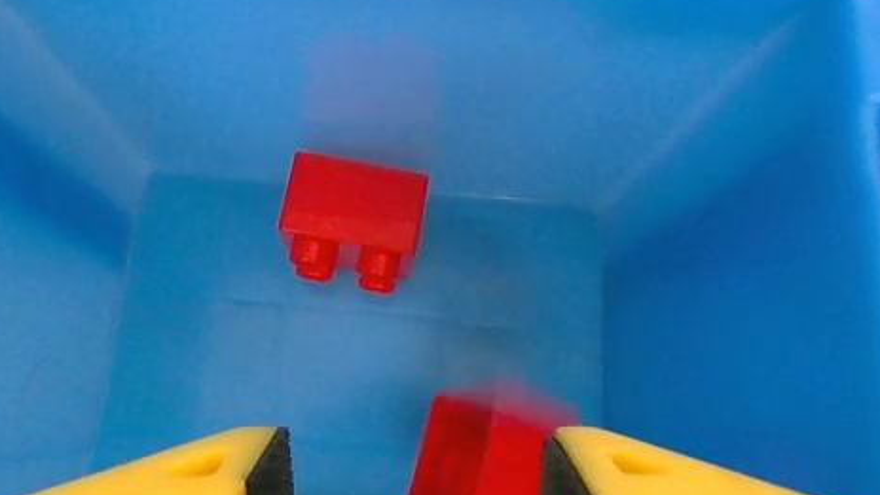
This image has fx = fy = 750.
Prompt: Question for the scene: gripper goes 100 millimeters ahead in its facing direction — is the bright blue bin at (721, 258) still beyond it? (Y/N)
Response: N.

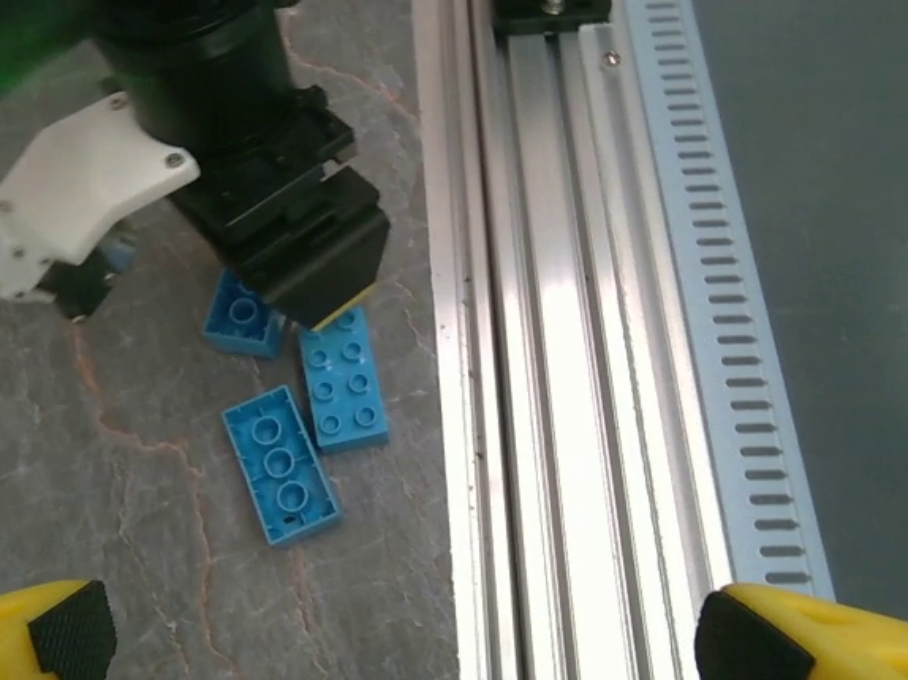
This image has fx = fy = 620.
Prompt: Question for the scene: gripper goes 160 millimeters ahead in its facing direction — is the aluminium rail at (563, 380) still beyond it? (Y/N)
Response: Y.

